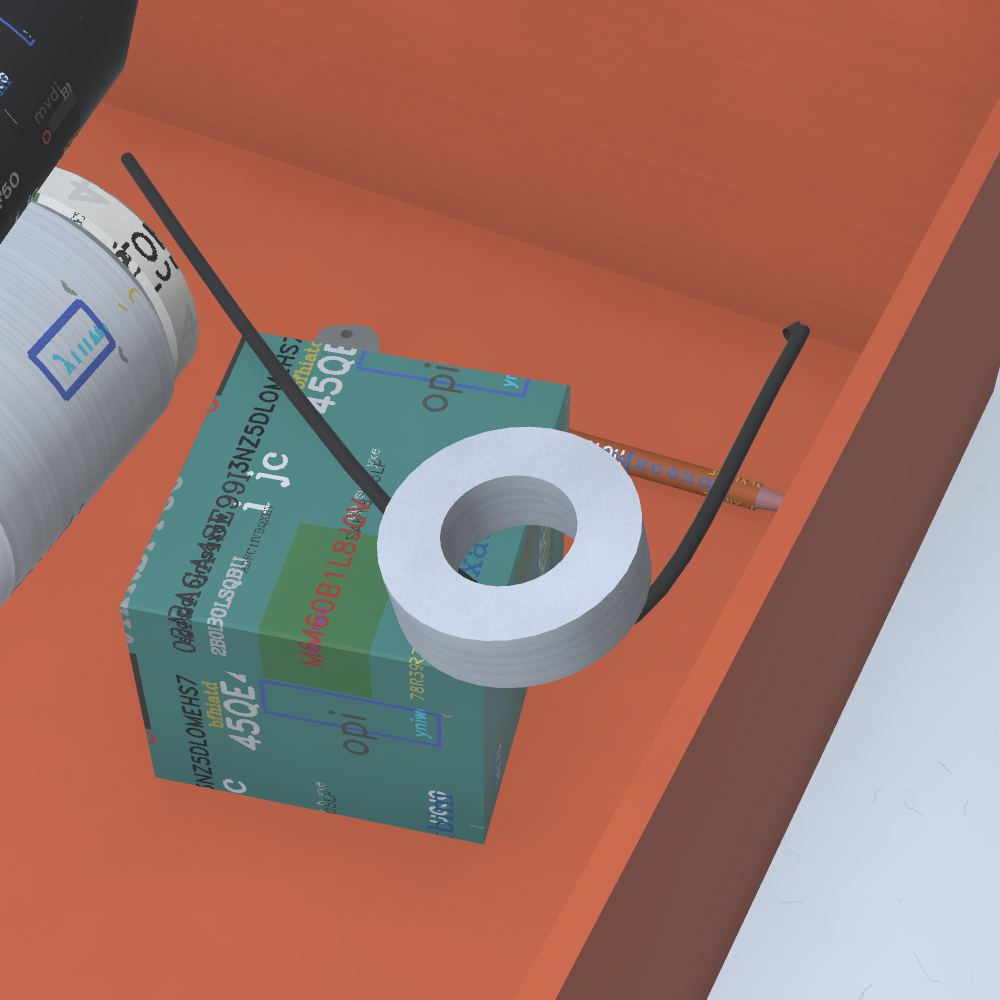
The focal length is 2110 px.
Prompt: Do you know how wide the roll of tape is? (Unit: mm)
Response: 60 mm.

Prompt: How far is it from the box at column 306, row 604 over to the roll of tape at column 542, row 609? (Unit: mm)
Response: 80 mm.

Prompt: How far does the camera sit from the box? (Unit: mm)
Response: 524 mm.

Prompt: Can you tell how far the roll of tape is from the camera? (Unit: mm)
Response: 468 mm.

